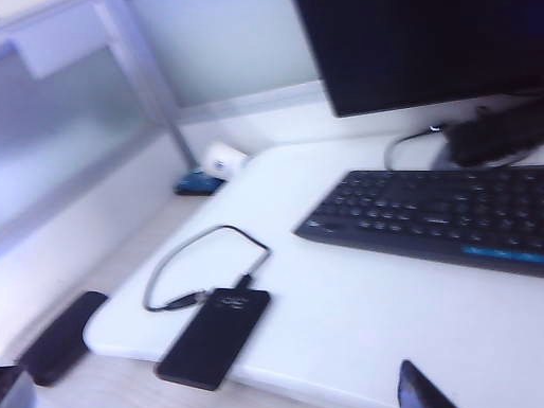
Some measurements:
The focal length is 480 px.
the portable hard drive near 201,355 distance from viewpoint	47.4 centimetres
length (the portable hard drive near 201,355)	11.8 centimetres
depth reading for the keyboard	44.4 centimetres
